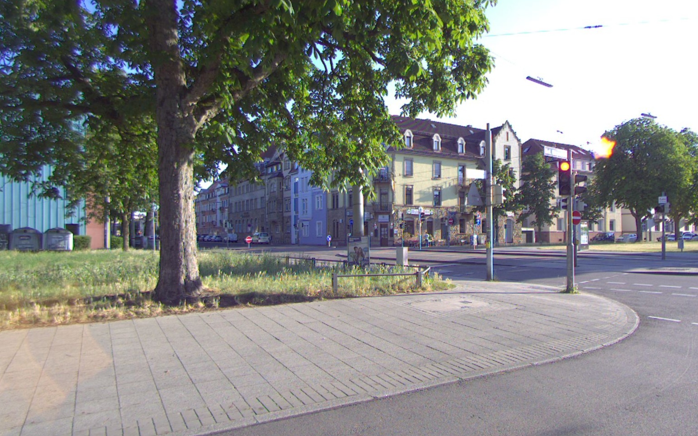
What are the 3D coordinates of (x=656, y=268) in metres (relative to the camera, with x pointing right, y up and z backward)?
(10.58, -1.66, -14.71)

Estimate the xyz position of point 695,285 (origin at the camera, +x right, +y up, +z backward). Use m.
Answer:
(8.90, -1.67, -10.93)

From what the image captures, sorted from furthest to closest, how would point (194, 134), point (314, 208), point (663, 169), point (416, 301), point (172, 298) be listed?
point (314, 208)
point (663, 169)
point (194, 134)
point (416, 301)
point (172, 298)

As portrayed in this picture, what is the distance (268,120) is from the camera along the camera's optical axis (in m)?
12.4

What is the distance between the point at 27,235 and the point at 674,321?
32473 mm

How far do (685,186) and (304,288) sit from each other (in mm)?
69333

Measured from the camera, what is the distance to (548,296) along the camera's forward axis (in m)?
9.13

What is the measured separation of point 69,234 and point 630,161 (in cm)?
6016

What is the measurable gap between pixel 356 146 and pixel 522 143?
73.0 m

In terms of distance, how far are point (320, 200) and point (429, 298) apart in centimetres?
5975

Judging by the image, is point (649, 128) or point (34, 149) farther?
point (649, 128)

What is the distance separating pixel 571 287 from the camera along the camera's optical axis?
1065cm

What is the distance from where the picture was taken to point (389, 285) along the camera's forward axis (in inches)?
384

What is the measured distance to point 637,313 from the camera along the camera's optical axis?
7.55m

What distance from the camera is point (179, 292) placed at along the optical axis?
25.6ft

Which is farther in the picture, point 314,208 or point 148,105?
point 314,208

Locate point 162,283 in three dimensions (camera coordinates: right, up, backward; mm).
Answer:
(-3124, -1067, -7837)

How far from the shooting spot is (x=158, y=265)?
787 cm

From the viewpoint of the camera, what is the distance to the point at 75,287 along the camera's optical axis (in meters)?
8.74

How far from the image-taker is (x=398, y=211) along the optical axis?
5492 cm

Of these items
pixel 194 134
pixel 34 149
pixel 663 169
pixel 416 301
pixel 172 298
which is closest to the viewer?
pixel 172 298

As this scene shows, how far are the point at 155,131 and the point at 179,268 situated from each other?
2270mm

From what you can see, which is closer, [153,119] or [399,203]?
[153,119]
